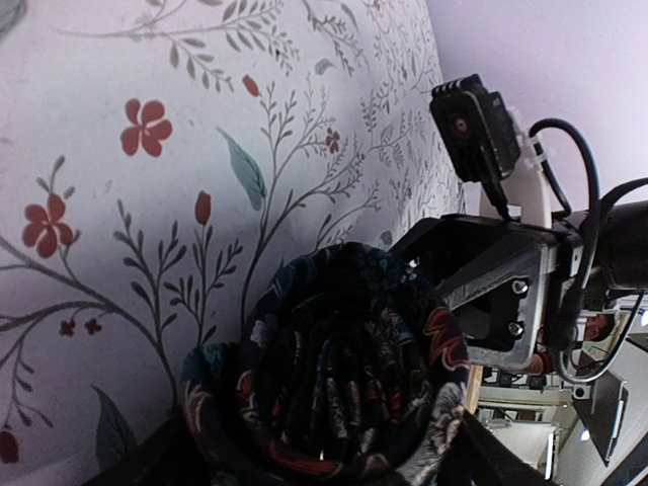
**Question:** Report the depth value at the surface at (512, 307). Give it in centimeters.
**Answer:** 13.9 cm

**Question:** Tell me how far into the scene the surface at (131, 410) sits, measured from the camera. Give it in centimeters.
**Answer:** 7.3 cm

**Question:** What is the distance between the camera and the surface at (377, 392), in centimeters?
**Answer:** 9.1 cm

